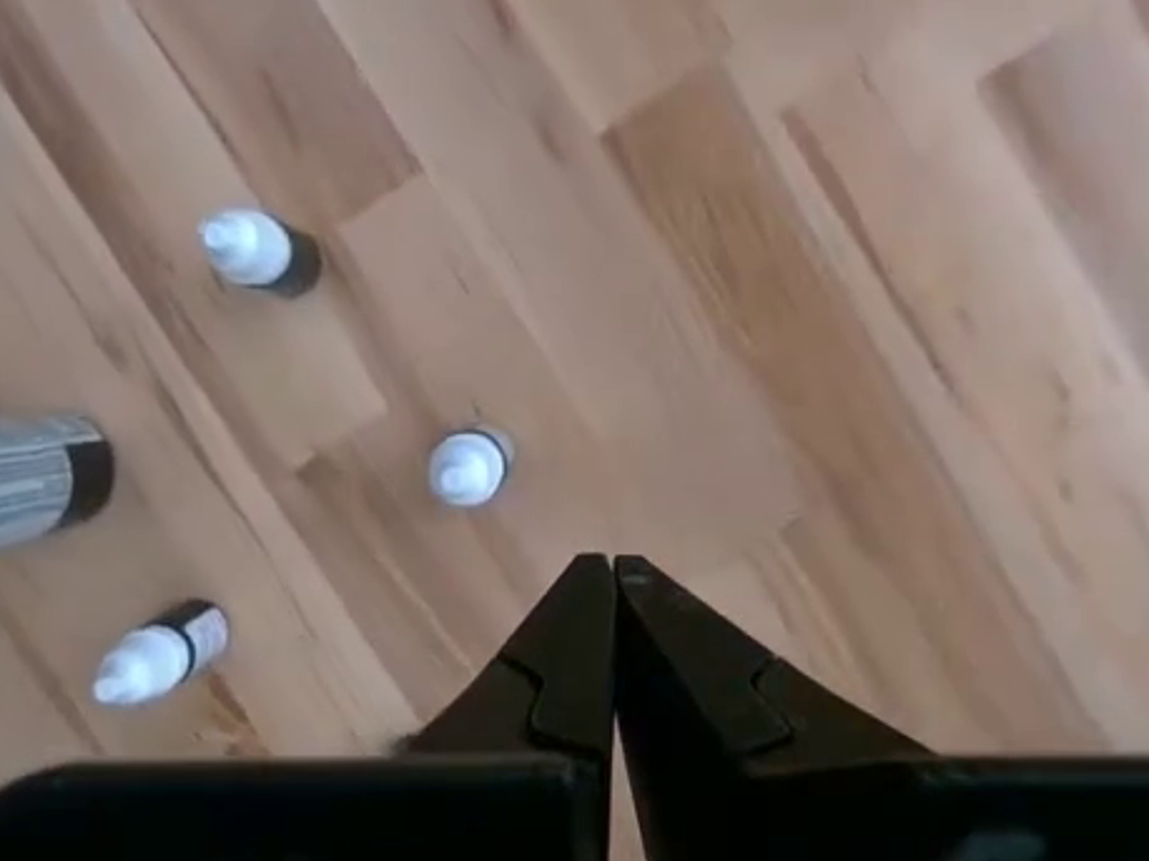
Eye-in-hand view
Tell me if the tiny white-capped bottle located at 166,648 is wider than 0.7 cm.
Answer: yes
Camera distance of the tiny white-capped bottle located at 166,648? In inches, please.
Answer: 8.2
